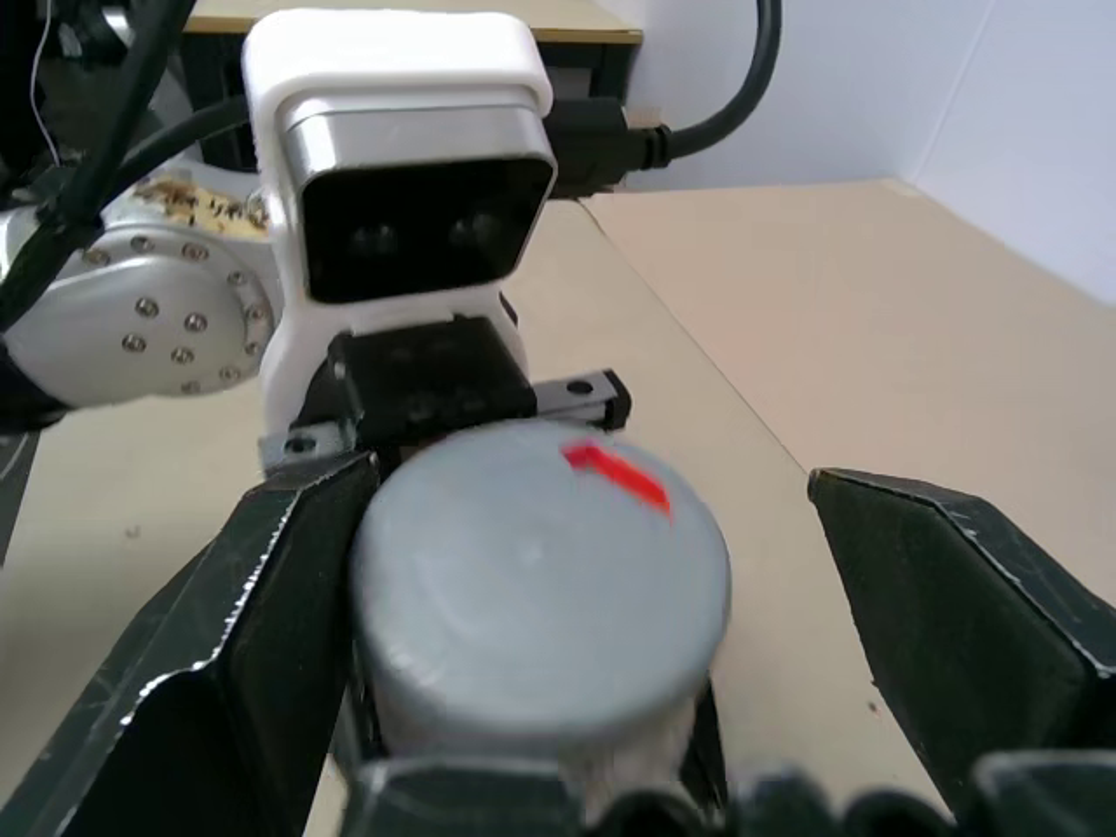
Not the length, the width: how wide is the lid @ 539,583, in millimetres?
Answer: 46
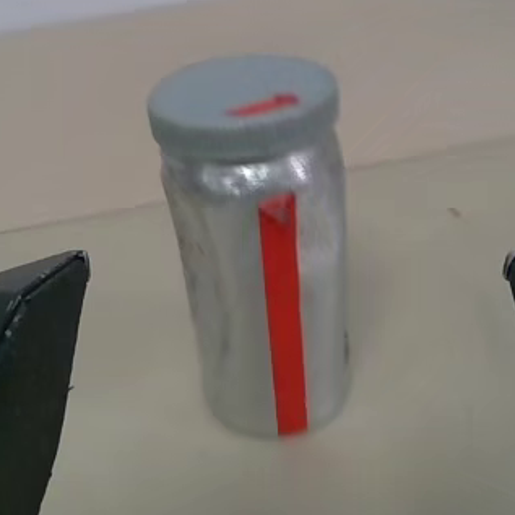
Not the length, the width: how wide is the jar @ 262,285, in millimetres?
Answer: 47
